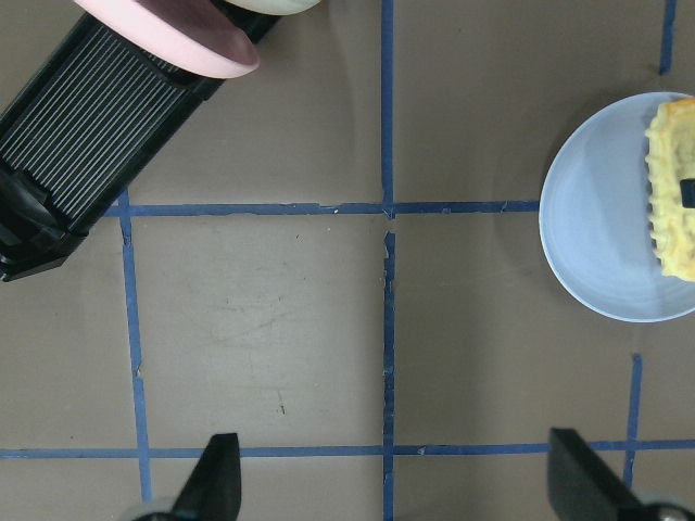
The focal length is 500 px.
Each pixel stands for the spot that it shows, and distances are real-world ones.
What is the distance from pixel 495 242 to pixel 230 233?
0.245m

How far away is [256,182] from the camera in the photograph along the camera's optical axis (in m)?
0.455

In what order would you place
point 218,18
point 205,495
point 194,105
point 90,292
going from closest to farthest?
point 205,495 → point 218,18 → point 194,105 → point 90,292

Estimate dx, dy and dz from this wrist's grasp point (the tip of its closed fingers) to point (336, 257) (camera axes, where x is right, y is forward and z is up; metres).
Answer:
(-0.026, 0.308, 0.062)

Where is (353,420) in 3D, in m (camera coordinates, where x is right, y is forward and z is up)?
(0.003, 0.498, -0.156)

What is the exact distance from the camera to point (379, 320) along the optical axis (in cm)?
48.0

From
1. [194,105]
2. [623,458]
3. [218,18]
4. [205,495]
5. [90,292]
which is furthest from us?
[623,458]

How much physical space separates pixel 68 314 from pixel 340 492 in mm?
318

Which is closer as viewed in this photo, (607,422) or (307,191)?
(307,191)

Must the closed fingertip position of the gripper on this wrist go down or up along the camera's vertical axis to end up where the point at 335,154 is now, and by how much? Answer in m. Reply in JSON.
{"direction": "up", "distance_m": 0.154}

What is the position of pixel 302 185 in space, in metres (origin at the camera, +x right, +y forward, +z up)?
(-0.043, 0.456, 0.070)

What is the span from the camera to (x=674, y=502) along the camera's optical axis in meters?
0.517

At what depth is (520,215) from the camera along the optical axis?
1.524 ft

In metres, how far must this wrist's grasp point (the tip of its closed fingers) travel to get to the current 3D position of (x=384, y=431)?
0.358

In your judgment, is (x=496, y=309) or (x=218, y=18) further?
(x=496, y=309)

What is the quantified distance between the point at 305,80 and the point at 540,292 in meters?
0.290

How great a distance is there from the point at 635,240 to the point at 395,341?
0.793 ft

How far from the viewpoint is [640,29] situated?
1.429ft

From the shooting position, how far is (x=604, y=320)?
48.4cm

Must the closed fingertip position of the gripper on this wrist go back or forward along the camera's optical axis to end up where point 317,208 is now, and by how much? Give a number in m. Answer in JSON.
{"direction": "forward", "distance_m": 0.300}

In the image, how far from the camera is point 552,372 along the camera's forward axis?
1.614 feet

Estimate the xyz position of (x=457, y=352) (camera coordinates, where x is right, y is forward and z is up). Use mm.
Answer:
(104, 487, -87)

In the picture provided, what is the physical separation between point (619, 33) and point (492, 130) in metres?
0.136

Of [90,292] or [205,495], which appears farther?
[90,292]

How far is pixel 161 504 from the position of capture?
51.2 cm

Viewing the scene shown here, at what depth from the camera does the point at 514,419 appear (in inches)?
19.68

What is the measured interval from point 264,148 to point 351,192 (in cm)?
8.7
